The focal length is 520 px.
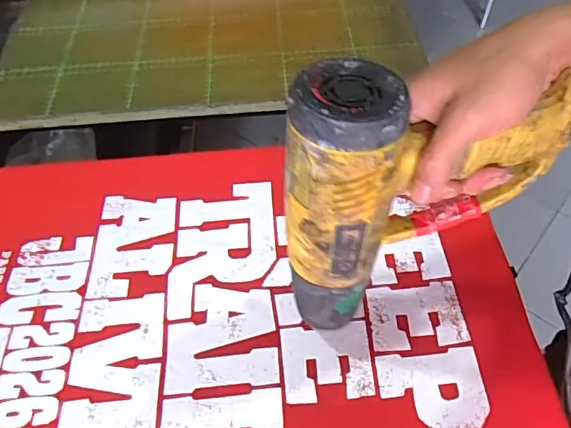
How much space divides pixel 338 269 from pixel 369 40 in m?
0.509

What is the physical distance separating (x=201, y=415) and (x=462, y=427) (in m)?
0.213

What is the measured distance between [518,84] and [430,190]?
8.0cm

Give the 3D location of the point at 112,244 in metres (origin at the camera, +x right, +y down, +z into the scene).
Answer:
(-0.177, 0.031, 0.553)

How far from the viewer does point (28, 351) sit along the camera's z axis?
1.591ft

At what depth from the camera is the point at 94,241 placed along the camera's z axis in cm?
55.6

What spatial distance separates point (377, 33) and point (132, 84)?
1.187ft

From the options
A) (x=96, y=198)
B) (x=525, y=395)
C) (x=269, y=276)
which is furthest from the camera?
(x=96, y=198)

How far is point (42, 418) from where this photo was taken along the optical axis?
44.9cm

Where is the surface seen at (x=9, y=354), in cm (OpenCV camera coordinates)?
(-24.2, 12.3, 48.5)

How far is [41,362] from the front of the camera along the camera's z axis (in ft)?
1.568

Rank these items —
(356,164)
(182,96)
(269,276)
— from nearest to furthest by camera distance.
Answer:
(356,164) < (269,276) < (182,96)

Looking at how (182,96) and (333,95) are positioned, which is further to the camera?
(182,96)

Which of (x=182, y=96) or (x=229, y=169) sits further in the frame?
(x=182, y=96)

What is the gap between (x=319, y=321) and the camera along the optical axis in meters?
0.423

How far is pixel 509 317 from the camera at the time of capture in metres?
0.471

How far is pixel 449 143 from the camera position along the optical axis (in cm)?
29.6

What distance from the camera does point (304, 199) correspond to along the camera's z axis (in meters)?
0.320

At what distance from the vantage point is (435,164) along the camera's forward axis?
0.305 metres

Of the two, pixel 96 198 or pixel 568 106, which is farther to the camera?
pixel 96 198

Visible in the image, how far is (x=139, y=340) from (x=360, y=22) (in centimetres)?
56.7

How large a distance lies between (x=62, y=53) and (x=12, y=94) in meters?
0.089

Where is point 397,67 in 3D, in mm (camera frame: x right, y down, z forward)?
(160, -209, 728)
